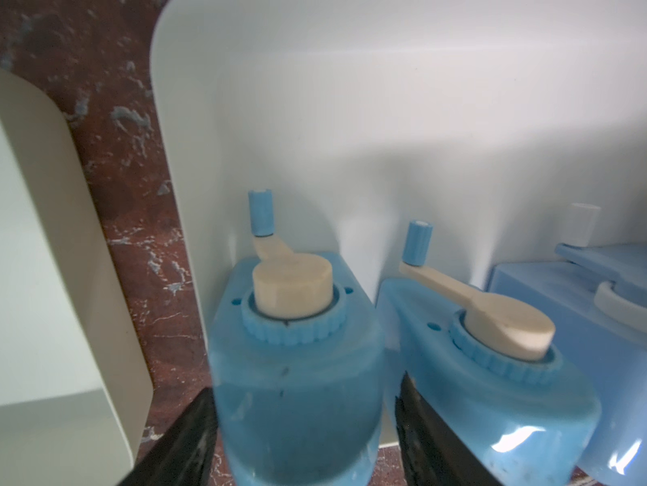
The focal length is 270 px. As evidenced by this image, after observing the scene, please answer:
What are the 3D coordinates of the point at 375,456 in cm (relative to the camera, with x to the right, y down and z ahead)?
(1.6, 6.3, 8.7)

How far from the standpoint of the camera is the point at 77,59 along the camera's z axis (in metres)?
0.107

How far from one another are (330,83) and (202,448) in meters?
0.139

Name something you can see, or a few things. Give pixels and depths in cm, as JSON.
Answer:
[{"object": "light blue sharpener", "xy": [298, 357], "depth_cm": 7.3}, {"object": "white tray", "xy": [381, 126], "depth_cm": 13.4}]

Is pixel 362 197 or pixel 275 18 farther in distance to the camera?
pixel 362 197

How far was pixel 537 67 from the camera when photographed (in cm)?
13.9

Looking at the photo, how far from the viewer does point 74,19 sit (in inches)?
4.06

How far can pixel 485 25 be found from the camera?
11.6cm

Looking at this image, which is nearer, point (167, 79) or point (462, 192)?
point (167, 79)

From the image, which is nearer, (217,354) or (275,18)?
(217,354)

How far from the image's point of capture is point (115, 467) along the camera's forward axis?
130 millimetres

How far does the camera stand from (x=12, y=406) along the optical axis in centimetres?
14.2

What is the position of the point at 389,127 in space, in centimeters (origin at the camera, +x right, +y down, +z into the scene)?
(3.2, -5.3, 13.5)

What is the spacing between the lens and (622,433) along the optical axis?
0.350 ft

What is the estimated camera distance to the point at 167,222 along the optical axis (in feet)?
0.433

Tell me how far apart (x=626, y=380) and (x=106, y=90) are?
22.9 centimetres

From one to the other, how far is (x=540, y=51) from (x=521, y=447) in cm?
15.8

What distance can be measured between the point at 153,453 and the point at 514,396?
0.102 m
